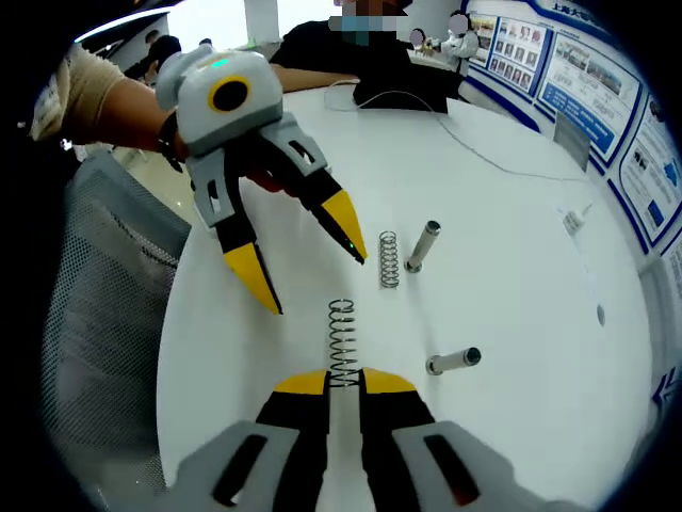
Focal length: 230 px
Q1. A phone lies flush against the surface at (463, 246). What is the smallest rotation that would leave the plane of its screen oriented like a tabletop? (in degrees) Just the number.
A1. 0

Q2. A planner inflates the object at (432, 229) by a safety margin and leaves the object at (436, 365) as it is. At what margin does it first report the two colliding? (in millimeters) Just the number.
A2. 77

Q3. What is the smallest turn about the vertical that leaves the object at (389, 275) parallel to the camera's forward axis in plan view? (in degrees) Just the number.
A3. 3

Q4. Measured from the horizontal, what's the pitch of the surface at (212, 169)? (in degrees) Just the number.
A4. 26

